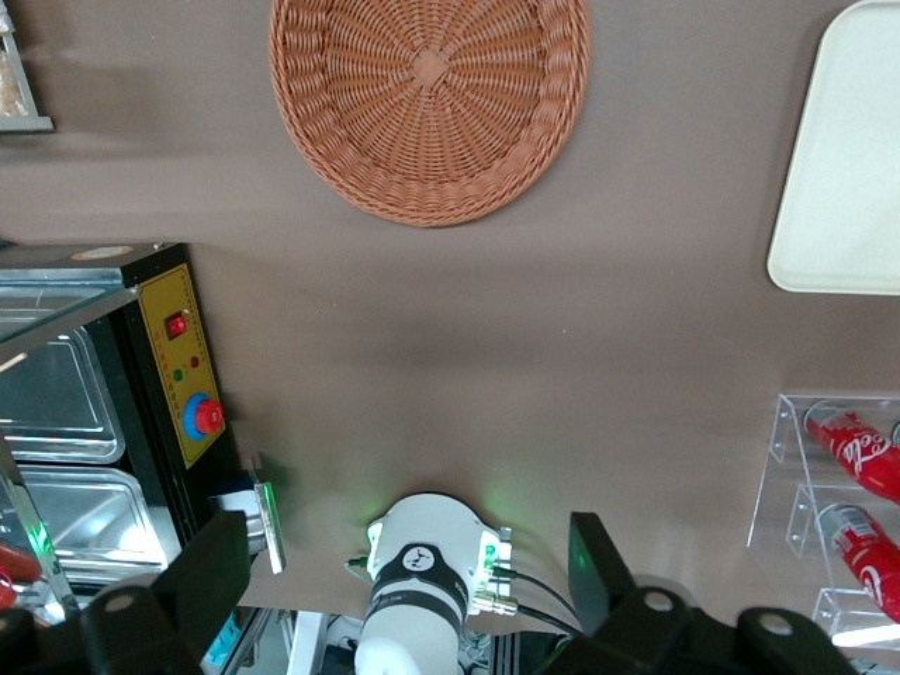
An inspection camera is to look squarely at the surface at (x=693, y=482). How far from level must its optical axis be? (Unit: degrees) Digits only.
90
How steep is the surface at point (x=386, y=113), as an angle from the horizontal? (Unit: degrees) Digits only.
3
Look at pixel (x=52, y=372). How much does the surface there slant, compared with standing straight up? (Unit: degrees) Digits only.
89
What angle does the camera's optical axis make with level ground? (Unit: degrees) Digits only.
66
